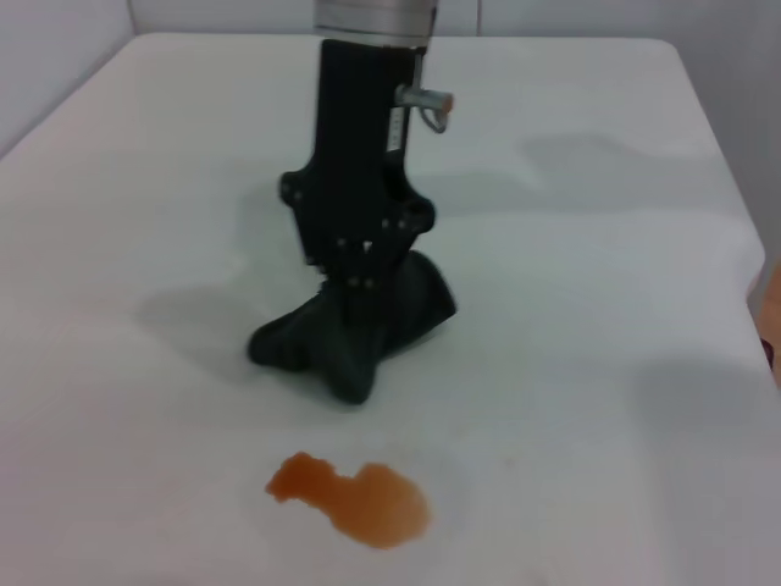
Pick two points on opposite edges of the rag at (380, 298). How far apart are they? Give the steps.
Real size ≈ 9.7 cm
Endpoints: (306, 370), (424, 256)
Size in the image = √((424 − 306)² + (370 − 256)²) = 164 px
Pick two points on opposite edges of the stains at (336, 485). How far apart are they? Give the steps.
Real size ≈ 7.8 cm
Endpoints: (287, 460), (424, 530)
Size in the image = √((424 − 287)² + (530 − 460)²) = 154 px
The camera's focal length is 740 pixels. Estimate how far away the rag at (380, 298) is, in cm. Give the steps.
Depth = focal length × real size / size in the image = 740 × 9.7 / 164 = 43.8 cm
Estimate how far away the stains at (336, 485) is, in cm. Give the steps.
Depth = focal length × real size / size in the image = 740 × 7.8 / 154 = 37.5 cm
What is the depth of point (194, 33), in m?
0.864
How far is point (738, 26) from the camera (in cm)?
79.8
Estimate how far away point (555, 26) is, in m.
0.831
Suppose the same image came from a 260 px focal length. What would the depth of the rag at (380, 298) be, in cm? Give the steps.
Depth = focal length × real size / size in the image = 260 × 9.7 / 164 = 15.4 cm
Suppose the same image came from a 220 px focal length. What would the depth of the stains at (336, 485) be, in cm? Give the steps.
Depth = focal length × real size / size in the image = 220 × 7.8 / 154 = 11.1 cm
